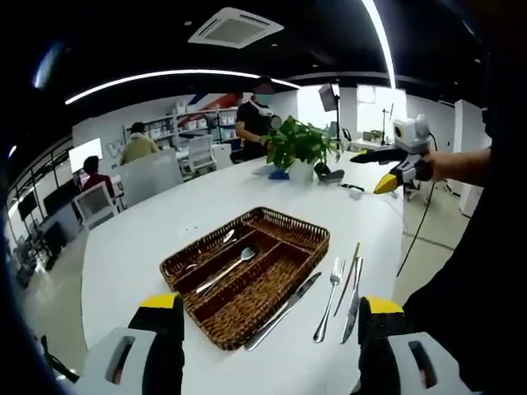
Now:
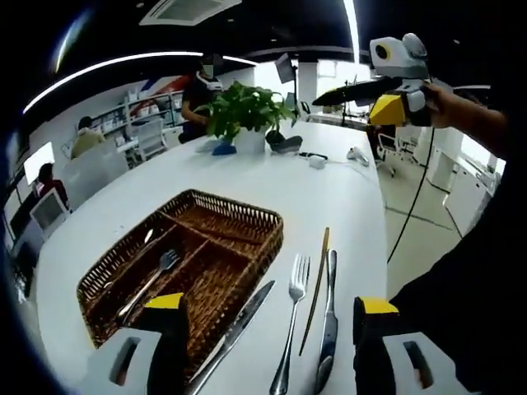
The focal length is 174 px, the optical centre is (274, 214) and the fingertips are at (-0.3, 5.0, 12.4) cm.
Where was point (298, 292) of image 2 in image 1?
[337, 278]
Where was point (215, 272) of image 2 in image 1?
[283, 264]
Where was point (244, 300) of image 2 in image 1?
[301, 282]
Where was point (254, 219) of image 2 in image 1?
[309, 232]
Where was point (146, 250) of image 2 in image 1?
[232, 244]
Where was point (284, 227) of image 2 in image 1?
[330, 239]
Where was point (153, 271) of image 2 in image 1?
[233, 260]
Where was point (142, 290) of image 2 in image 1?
[225, 272]
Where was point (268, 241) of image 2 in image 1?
[319, 246]
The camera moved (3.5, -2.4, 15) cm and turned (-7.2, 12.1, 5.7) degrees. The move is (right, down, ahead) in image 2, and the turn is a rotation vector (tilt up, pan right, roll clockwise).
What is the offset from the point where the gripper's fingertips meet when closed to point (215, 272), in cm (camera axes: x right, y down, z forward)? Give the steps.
Match in image 1: (283, 264)
Lens distortion: too large to triangulate
Estimated depth ≈ 24.8 cm
Right of the camera ≈ -9.1 cm
Down from the camera ≈ 8.9 cm
Offset = (right, down, depth) - fingertips = (-9.1, 8.9, 24.8) - (-0.3, 5.0, 12.4) = (-8.8, 3.9, 12.4) cm
Between the fingers? no
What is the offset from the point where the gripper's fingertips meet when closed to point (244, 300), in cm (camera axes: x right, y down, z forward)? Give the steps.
Match in image 1: (301, 282)
Lens distortion: too large to triangulate
Estimated depth ≈ 21.0 cm
Right of the camera ≈ -4.0 cm
Down from the camera ≈ 11.4 cm
Offset = (right, down, depth) - fingertips = (-4.0, 11.4, 21.0) - (-0.3, 5.0, 12.4) = (-3.7, 6.4, 8.6) cm
Between the fingers? no
